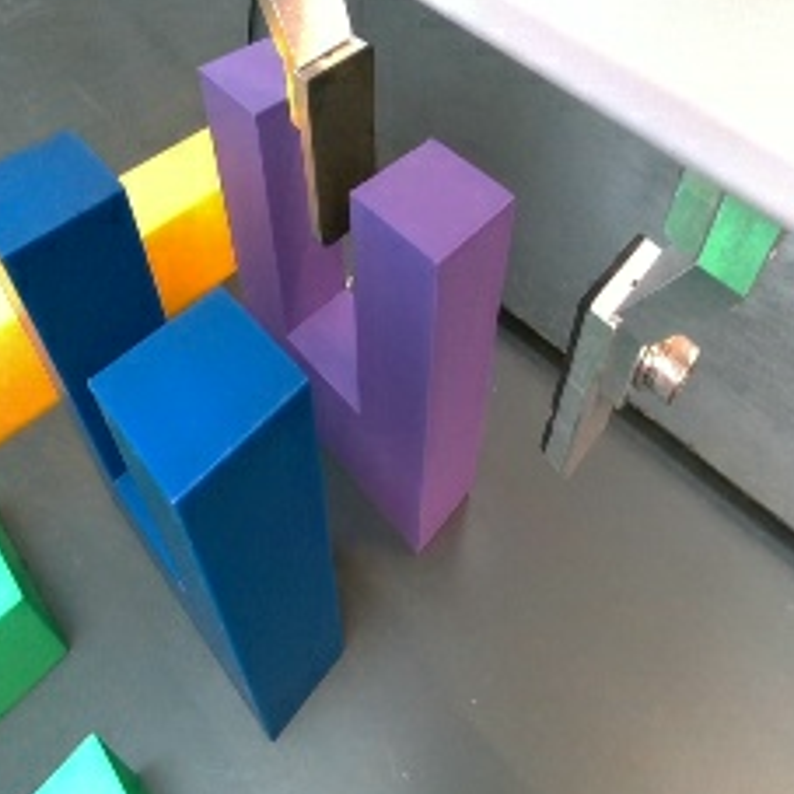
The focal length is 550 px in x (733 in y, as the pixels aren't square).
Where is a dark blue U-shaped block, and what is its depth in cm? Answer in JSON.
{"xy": [211, 424], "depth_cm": 9.9}
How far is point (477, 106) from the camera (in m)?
0.266
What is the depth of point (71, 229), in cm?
12.9
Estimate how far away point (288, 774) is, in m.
0.164
